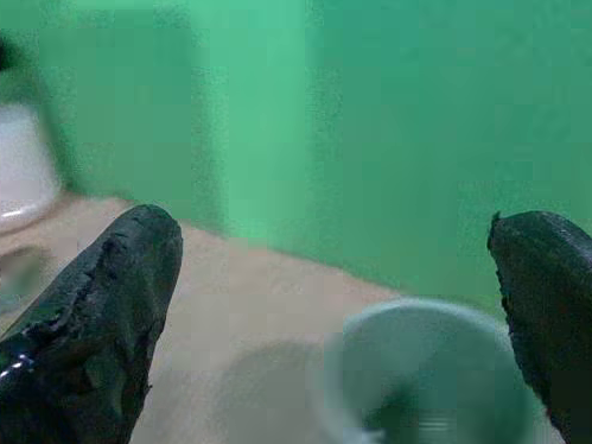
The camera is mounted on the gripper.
Q1. farther from camera: the surface at <61, 197> than the surface at <530, 0>?
A1. yes

Q2. Let me check the distance from the surface at <241, 330> to the surface at <411, 167>. Use millimetres. Roughly is fine.
A2. about 144 mm

Q3. From the camera, how far is the surface at <109, 419>? Use millimetres. Roughly is fine.
A3. about 70 mm

